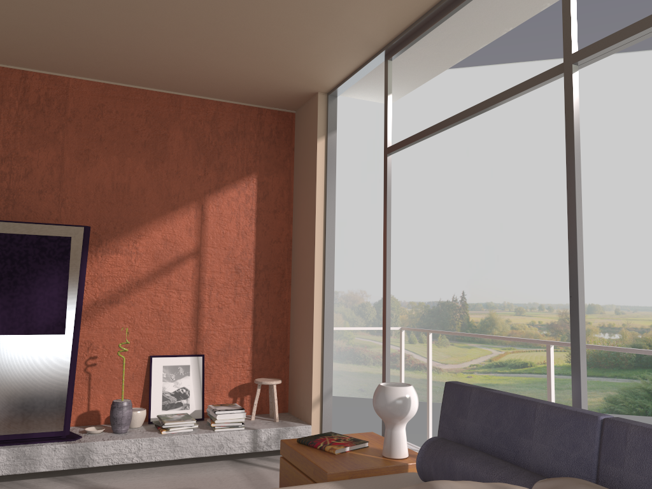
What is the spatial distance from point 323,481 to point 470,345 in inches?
753

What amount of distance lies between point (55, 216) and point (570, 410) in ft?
13.6

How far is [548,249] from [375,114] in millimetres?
8380

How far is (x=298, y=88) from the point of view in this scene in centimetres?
494

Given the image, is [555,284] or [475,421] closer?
[475,421]

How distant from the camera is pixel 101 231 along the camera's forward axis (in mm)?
4743

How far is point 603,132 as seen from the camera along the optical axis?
20.2m

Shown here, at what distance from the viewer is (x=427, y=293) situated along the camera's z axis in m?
21.3

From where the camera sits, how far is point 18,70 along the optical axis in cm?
459

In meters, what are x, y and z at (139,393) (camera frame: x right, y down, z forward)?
(-1.57, 1.26, 4.75)

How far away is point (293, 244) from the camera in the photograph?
537 centimetres

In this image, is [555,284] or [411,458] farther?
[555,284]

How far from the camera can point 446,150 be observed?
21.6m

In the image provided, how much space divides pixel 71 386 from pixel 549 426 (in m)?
3.46

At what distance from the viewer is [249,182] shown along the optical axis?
17.4 feet

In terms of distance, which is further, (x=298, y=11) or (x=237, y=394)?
(x=237, y=394)

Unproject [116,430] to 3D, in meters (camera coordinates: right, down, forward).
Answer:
(-1.60, 1.41, 4.30)

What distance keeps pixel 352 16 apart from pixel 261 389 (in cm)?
328

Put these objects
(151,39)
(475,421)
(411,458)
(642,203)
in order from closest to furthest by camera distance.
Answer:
1. (475,421)
2. (411,458)
3. (151,39)
4. (642,203)

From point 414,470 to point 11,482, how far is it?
3.01 m

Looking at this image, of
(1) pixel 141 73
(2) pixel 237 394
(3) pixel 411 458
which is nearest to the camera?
(3) pixel 411 458

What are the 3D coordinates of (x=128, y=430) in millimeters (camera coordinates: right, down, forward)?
(-1556, 1461, 4444)

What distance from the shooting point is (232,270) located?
16.9ft
